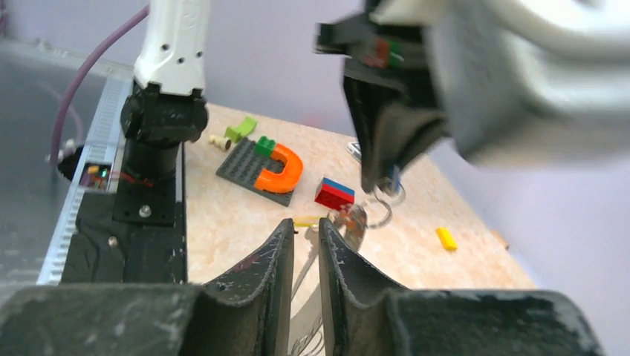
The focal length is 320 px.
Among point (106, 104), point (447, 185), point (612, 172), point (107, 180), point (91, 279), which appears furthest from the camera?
point (447, 185)

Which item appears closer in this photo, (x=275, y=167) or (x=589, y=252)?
(x=275, y=167)

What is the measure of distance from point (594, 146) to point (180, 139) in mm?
400

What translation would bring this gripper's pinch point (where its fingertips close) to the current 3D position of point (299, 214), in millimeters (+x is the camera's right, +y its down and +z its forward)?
(-21, 36, 380)

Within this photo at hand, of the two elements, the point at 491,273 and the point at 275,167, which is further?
the point at 491,273

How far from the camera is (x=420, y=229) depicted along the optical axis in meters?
0.65

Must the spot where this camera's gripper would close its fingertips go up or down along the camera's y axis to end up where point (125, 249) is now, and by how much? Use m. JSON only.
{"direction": "down", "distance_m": 0.056}

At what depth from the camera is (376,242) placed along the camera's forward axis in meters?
0.56

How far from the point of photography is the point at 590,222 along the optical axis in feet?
2.09

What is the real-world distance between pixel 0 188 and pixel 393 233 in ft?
1.83

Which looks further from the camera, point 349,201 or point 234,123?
point 234,123

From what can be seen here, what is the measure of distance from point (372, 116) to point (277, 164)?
16.36 inches

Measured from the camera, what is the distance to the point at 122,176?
1.376ft

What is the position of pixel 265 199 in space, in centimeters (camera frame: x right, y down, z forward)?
(-8.0, 3.1, 52.2)

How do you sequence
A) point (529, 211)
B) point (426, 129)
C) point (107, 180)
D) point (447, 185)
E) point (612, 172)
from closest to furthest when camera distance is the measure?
point (426, 129) → point (107, 180) → point (612, 172) → point (529, 211) → point (447, 185)

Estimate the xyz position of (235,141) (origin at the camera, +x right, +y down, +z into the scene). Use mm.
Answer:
(-147, -72, 595)

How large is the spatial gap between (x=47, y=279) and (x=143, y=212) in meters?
0.12

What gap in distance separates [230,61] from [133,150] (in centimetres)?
35.1

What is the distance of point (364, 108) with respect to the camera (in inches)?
7.16

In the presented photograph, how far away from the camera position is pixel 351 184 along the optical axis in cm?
67.1

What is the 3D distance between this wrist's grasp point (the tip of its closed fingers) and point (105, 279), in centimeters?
27.7

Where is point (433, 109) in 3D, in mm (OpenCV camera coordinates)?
(41, -25, 112)

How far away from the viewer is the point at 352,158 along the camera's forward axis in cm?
76.1

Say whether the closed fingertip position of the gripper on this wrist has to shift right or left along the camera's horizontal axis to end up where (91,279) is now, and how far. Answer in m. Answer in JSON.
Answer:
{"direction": "left", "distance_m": 0.215}

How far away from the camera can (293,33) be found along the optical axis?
681mm

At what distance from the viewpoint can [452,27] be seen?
0.216 feet

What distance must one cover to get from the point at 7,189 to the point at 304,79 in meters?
0.57
